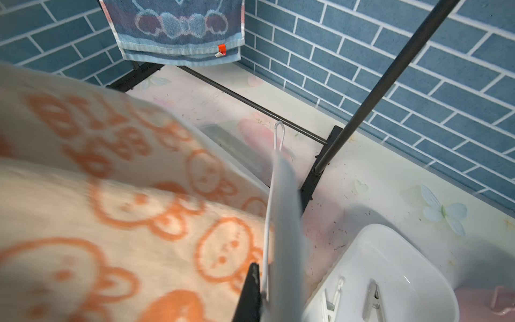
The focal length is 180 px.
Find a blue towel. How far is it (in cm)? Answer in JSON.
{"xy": [165, 31], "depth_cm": 33.0}
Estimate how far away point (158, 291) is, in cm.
13.8
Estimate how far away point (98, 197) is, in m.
0.14
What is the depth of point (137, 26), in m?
0.32
